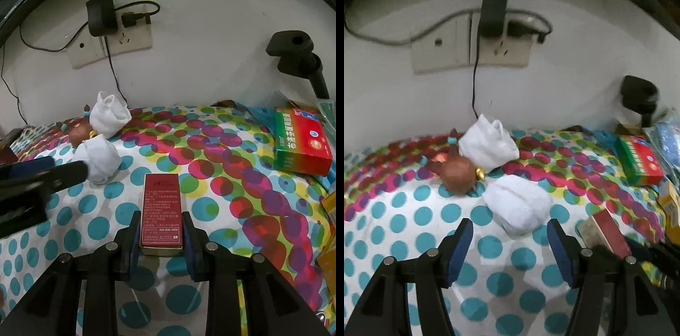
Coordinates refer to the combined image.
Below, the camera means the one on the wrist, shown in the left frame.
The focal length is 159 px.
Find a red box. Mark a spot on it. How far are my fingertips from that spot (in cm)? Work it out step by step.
Where the fingertips would meet: at (162, 219), depth: about 12.9 cm
Red box: at (160, 207), depth: about 10.5 cm
Ahead = object depth - fingertip depth = 10.5 - 12.9 = -2.4 cm
Right of the fingertips: about -0.1 cm
Down from the fingertips: about -1.5 cm
Distance = sqrt(ahead^2 + right^2 + down^2) = sqrt((-2.4)^2 + (-0.1)^2 + (-1.5)^2) = 2.8 cm
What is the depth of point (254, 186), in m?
0.141
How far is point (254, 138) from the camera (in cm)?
18.7
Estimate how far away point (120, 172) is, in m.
0.183
